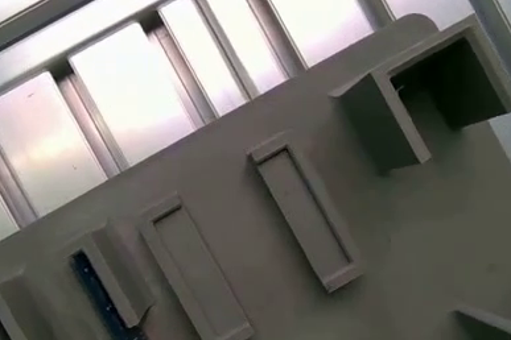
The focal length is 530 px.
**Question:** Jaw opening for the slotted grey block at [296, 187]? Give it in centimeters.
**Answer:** 1.8 centimeters or so.

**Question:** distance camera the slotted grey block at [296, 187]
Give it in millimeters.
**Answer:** 189 millimeters from the camera.

